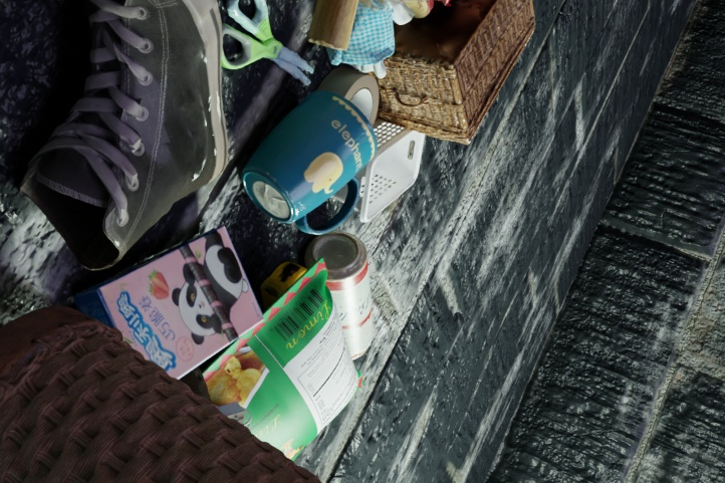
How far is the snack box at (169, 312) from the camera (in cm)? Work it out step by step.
Edges: (78, 308), (230, 236)
Real size ≈ 13.0 cm
Size in pixels = √((230 - 78)² + (308 - 236)²) = 168 px
Focal length ≈ 920 px
Distance = focal length · real size / size in pixels = 920 · 13.0 / 168 = 71.2 cm
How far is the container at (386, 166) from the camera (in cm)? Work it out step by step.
Edges: (396, 124), (364, 223)
Real size ≈ 11.3 cm
Size in pixels = √((396 - 364)² + (223 - 124)²) = 104 px
Distance = focal length · real size / size in pixels = 920 · 11.3 / 104 = 100.0 cm
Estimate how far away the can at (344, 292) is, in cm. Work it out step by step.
Edges: (314, 237), (368, 348)
Real size ≈ 13.7 cm
Size in pixels = √((368 - 314)² + (348 - 237)²) = 123 px
Distance = focal length · real size / size in pixels = 920 · 13.7 / 123 = 102.5 cm
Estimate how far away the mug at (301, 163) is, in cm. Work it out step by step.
Edges: (356, 106), (272, 218)
Real size ≈ 12.4 cm
Size in pixels = √((356 - 272)² + (218 - 106)²) = 140 px
Distance = focal length · real size / size in pixels = 920 · 12.4 / 140 = 81.5 cm
